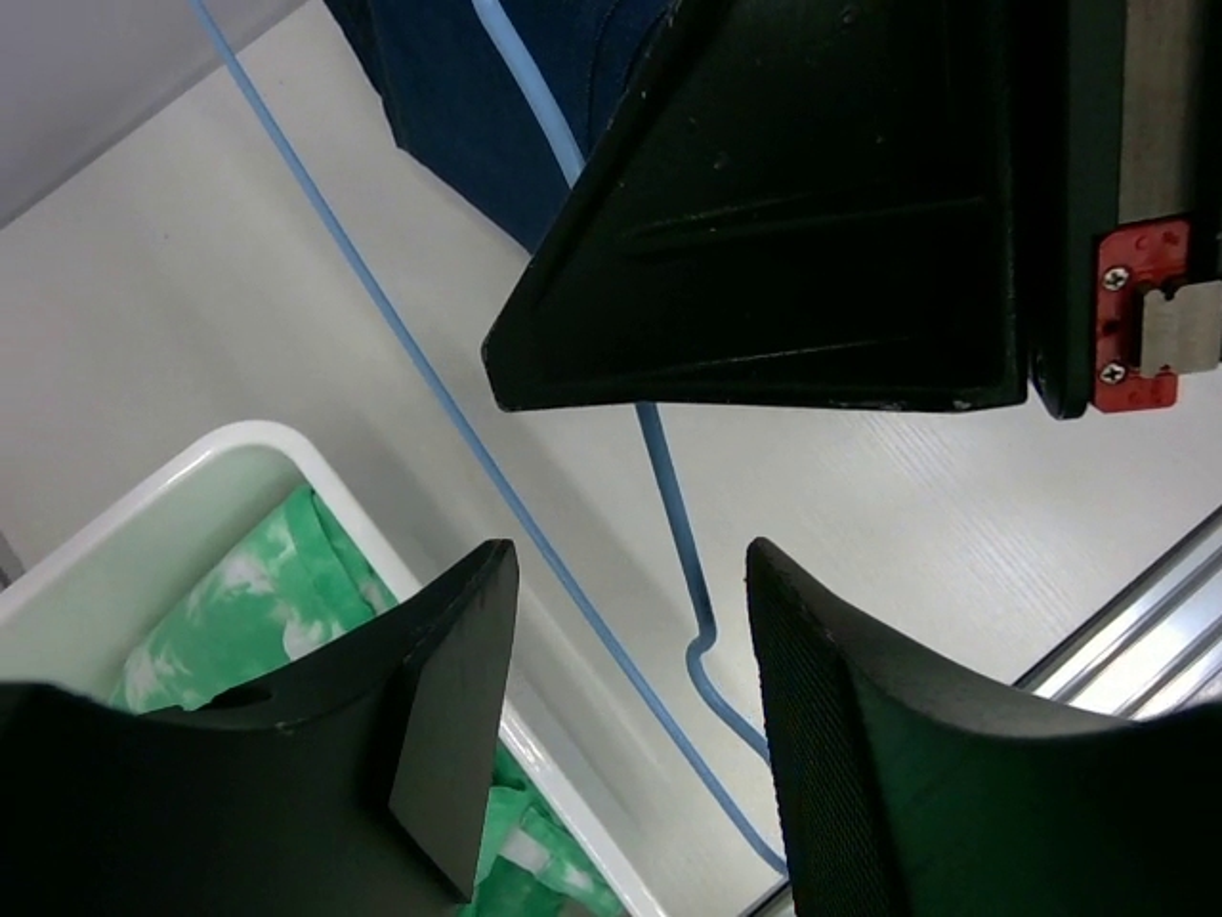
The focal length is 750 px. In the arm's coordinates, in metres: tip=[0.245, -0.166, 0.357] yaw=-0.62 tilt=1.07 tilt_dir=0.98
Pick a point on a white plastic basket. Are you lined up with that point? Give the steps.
White plastic basket: at (73, 616)
Going straight down, the gripper lands at: (666, 595)
Gap right in the image ≈ -0.293 m
Gap up in the image ≈ -0.014 m
Image right, in the arm's axes = (cos(yaw), sin(yaw)) = (cos(-0.62), sin(-0.62)) = (0.814, -0.581)
Image up, in the arm's axes = (-sin(yaw), cos(yaw)) = (0.581, 0.814)
Move = gap right · image right + gap up · image up = -0.293 · (0.814, -0.581) + (-0.014) · (0.581, 0.814) = (-0.247, 0.159) m
Target = tip + move = (0.245, -0.166) + (-0.247, 0.159) = (-0.002, -0.007) m
Length of the move = √((-0.247)² + 0.159²) = 0.294 m
Lined up (within 0.02 m)? 0.294 ≥ 0.02, so no
